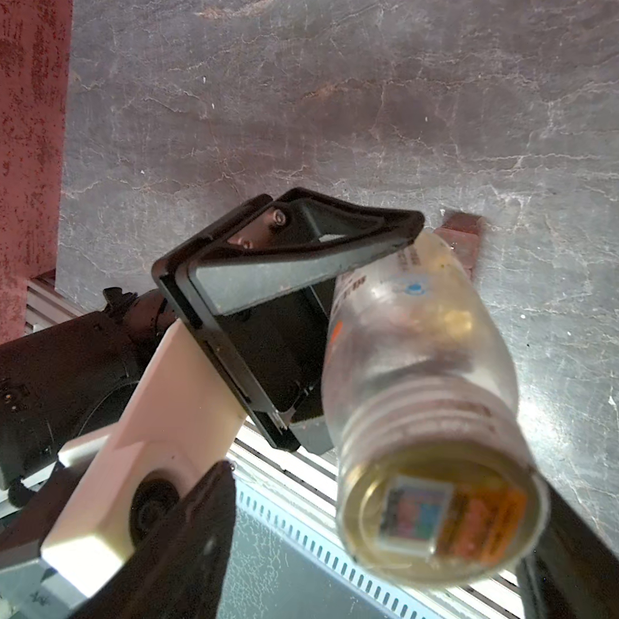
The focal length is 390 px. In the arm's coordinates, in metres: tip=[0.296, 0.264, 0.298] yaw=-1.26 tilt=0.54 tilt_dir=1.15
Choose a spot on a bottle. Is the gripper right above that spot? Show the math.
Bottle: at (441, 508)
Spot straight below the gripper: (489, 289)
Offset right in the picture: about 0.023 m, after correcting for the viewing angle (in raw pixels, the point is left of the landing spot)
Offset up in the picture: about 0.014 m, after correcting for the viewing angle (in raw pixels, the point is below the landing spot)
Picture right, in the arm's axes = (cos(yaw), sin(yaw)) = (cos(-1.26), sin(-1.26)) = (0.306, -0.952)
Picture up, in the arm's axes = (-sin(yaw), cos(yaw)) = (0.952, 0.306)
Move = offset right * picture right + offset up * picture up = 0.023 * (0.306, -0.952) + 0.014 * (0.952, 0.306) = (0.020, -0.018) m
Goal = tip + move = (0.296, 0.264) + (0.020, -0.018) = (0.316, 0.246) m
Distance to move = sqrt(0.020^2 + (-0.018)^2) = 0.027 m
Lined up (within 0.02 m)? 0.027 >= 0.02, so no
